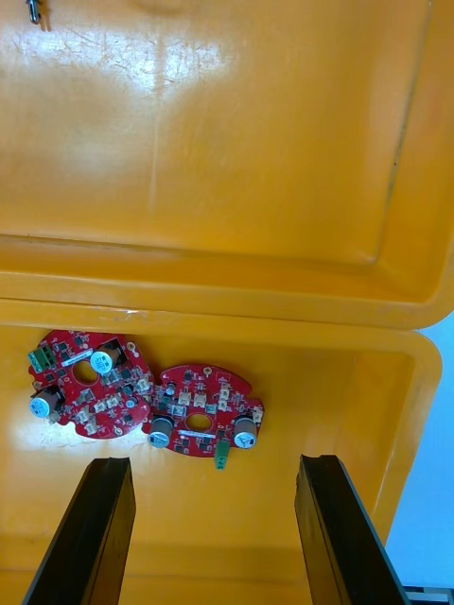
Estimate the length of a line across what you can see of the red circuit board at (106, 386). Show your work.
Real size: about 8.8 cm
Edges: (34, 380), (153, 390)
Size in pixels = sqrt((153 - 34)^2 + (390 - 380)^2) = 119 px
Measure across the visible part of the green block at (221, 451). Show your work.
Real size: about 2.3 cm
Edges: (217, 469), (224, 441)
Size in pixels = sqrt((224 - 217)^2 + (469 - 441)^2) = 29 px
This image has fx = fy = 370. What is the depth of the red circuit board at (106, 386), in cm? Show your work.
Distance = focal length * real size / size in pixels = 370 * 8.8 / 119 = 27.4 cm
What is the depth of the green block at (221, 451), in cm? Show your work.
Distance = focal length * real size / size in pixels = 370 * 2.3 / 29 = 29.3 cm
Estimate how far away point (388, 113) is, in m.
0.226
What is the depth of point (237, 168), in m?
0.234
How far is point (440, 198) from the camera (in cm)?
19.4
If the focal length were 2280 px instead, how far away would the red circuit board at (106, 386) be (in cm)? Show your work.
Distance = focal length * real size / size in pixels = 2280 * 8.8 / 119 = 168.6 cm
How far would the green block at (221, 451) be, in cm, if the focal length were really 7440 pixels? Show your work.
Distance = focal length * real size / size in pixels = 7440 * 2.3 / 29 = 590.1 cm
